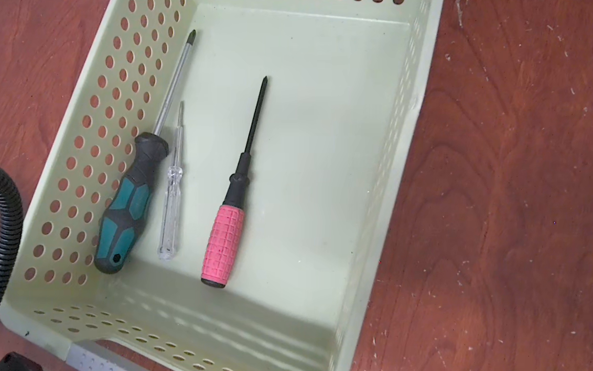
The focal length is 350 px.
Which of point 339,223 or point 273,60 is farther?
point 273,60

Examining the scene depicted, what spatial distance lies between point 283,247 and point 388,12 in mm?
185

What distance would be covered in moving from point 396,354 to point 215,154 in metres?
0.190

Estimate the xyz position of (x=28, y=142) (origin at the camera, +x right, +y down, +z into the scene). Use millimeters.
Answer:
(-269, -40, 325)

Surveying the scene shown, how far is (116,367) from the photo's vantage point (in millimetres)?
167

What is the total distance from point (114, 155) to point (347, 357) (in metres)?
0.220

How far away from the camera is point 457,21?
0.291 metres

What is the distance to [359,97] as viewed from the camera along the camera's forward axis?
11.13 inches

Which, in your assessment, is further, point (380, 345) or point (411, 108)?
point (380, 345)

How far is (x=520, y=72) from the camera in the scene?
0.275 m

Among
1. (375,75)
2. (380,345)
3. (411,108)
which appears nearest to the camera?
(411,108)

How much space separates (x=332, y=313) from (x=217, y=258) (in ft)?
0.284

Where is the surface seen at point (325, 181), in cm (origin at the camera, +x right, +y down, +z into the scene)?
(1.9, -0.2, 26.8)

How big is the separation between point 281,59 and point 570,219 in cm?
22.5

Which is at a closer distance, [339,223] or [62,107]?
[339,223]

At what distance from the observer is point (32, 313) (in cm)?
19.4

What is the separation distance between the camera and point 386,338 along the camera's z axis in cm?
23.5

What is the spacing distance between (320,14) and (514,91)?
15.3cm

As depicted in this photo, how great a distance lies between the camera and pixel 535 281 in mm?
236

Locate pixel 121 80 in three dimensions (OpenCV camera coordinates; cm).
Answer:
(-13.6, -7.6, 26.4)

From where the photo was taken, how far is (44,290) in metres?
0.221

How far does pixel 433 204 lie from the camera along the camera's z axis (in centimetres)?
25.6

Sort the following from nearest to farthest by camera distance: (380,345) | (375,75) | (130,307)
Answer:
(380,345) < (130,307) < (375,75)
